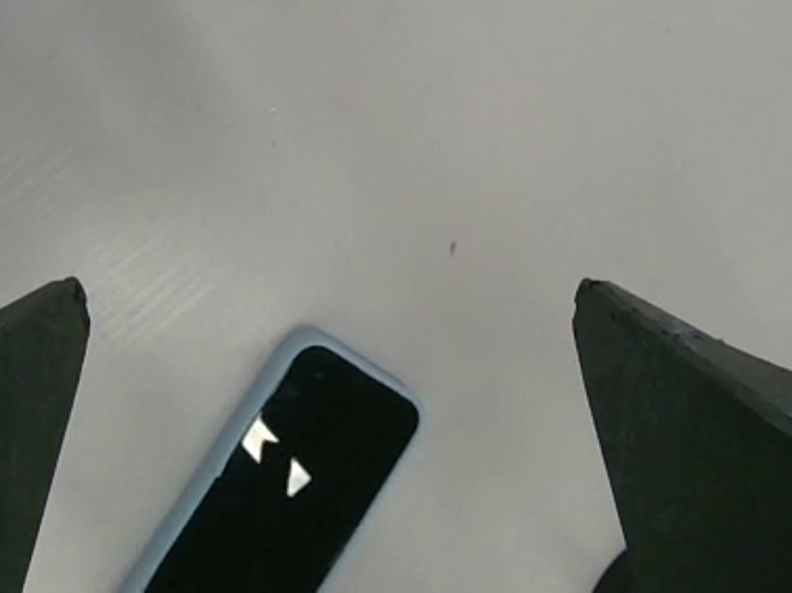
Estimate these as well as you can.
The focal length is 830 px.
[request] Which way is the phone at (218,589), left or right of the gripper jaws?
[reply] left
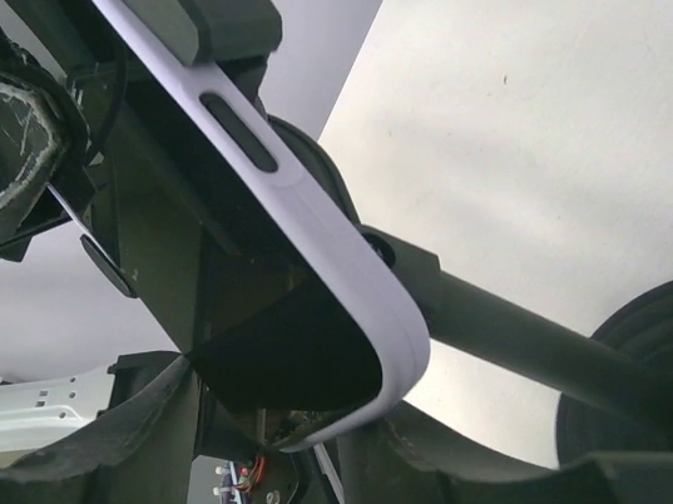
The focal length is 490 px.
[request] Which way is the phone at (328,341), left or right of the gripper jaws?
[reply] right
